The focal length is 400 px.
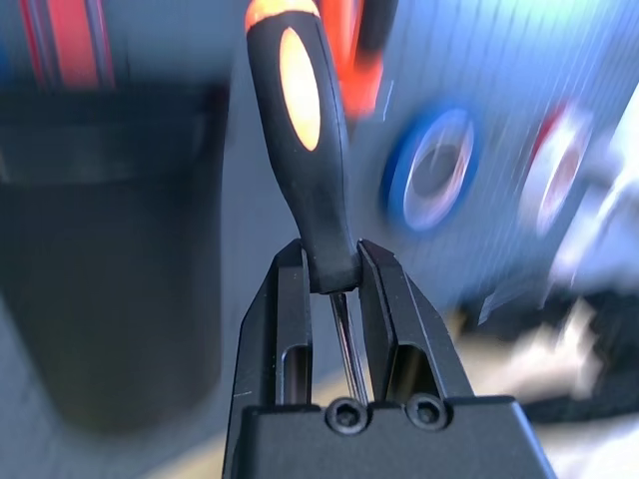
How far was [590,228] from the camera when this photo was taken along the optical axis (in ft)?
1.761

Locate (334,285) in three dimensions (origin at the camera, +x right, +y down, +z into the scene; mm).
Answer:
(5, 13, 117)

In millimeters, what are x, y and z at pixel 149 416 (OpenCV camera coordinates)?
(-126, 130, 292)

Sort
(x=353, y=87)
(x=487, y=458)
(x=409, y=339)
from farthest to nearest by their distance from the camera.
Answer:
(x=353, y=87) → (x=409, y=339) → (x=487, y=458)

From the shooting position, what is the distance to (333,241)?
115 mm

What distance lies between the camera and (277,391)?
0.073m

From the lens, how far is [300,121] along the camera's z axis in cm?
10.8

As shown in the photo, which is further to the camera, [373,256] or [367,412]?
[373,256]

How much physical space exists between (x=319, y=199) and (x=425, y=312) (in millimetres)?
42

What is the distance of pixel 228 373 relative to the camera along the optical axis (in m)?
0.320

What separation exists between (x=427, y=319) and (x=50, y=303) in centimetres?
21.2

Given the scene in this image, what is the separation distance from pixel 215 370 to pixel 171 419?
0.051 metres

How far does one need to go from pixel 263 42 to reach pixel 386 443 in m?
0.104

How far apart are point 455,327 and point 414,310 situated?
404 millimetres

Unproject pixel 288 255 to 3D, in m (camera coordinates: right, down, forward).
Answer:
(-0.009, 0.004, 0.114)

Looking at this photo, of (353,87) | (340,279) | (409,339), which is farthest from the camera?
(353,87)

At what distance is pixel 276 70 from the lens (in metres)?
0.107

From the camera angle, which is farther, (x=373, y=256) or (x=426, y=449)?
(x=373, y=256)

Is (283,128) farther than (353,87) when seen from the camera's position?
No

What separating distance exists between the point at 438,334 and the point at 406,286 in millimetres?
19

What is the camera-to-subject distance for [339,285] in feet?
0.384

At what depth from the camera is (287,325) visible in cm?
8.7

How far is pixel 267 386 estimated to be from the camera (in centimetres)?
7.4
